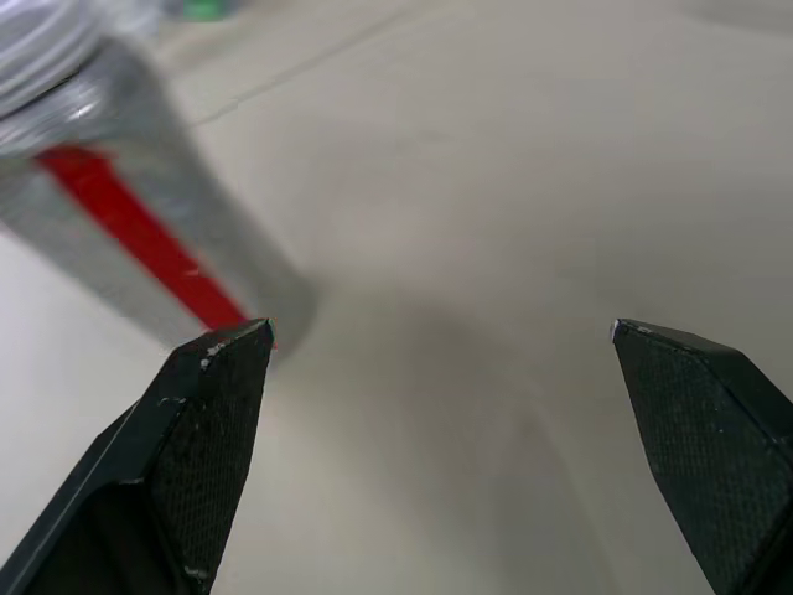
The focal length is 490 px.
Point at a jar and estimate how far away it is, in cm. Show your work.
Location: (125, 211)
Opposite edges: (39, 251), (190, 141)
Size in pixels = √((190 - 39)² + (251 - 141)²) = 187 px
Actual size ≈ 4.0 cm
Depth = focal length × actual size / size in pixels = 490 × 4.0 / 187 = 10.5 cm
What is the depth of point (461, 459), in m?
0.119
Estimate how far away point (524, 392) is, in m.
0.125
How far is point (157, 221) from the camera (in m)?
0.109
